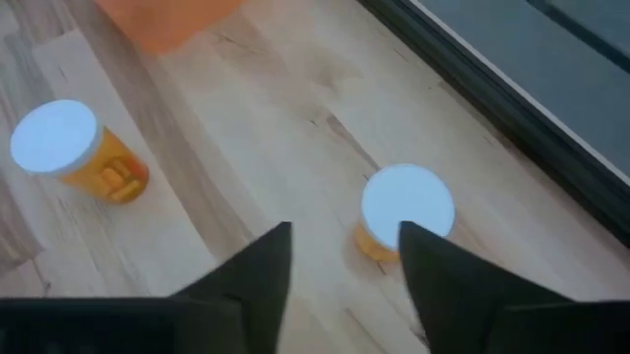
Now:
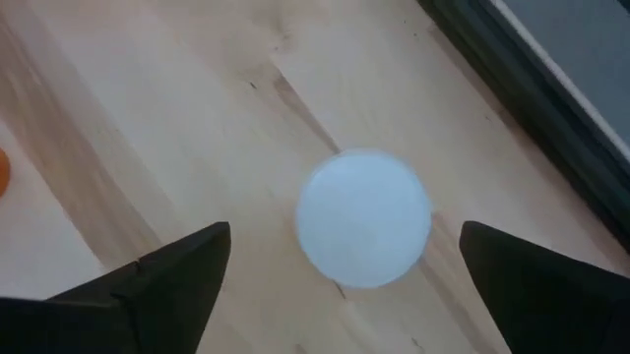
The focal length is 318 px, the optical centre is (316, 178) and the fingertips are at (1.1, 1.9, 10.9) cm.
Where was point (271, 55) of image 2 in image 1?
[324, 102]
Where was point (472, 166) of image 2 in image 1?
[482, 177]
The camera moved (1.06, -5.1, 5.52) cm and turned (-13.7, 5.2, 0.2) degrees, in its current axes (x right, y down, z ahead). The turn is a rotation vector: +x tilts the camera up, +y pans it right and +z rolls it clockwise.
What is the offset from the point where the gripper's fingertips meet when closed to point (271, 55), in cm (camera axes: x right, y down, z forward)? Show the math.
Same point in image 1: (324, 102)
Lens distortion: small
Corrected for the turn = (324, 102) rotated by (13.7, -5.2, -0.2) degrees = (294, 15)
Parallax in y = 15 − 55 = -40 px
Pixels from centre = 15 − 178 = -163 px
Depth = (focal length × move down − pixels from centre × move ahead) ÷ parallax = (318 × (-5.1) − (-163) × 5.52) ÷ (-40) = (-1621.8 − (-899.76)) ÷ (-40) = -722.04 ÷ (-40) = 18.1 cm
Right of the camera = (x − centre x) × depth ÷ focal length = (271 − 316) × 18.1 ÷ 318 = -2.6 cm
Down from the camera = (y − centre y) × depth ÷ focal length = (55 − 178) × 18.1 ÷ 318 = -7.0 cm
Offset = (right, down, depth) − fingertips = (-2.6, -7.0, 18.1) − (1.1, 1.9, 10.9) = (-3.7, -8.9, 7.2) cm
Between the fingers? no
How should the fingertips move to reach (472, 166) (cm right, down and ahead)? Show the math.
Same point in image 1: (482, 177)
Lens distortion: small
Corrected for the turn = (482, 177) rotated by (13.7, -5.2, -0.2) degrees = (451, 101)
Parallax in y = 101 − 166 = -65 px
Pixels from centre = 101 − 178 = -77 px
Depth = (focal length × move down − pixels from centre × move ahead) ÷ parallax = (318 × (-5.1) − (-77) × 5.52) ÷ (-65) = (-1621.8 − (-425.04)) ÷ (-65) = -1196.76 ÷ (-65) = 18.4 cm
Right of the camera = (x − centre x) × depth ÷ focal length = (472 − 316) × 18.4 ÷ 318 = 9.0 cm
Down from the camera = (y − centre y) × depth ÷ focal length = (166 − 178) × 18.4 ÷ 318 = -0.7 cm
Offset = (right, down, depth) − fingertips = (9.0, -0.7, 18.4) − (1.1, 1.9, 10.9) = (7.9, -2.6, 7.5) cm
Between the fingers? no
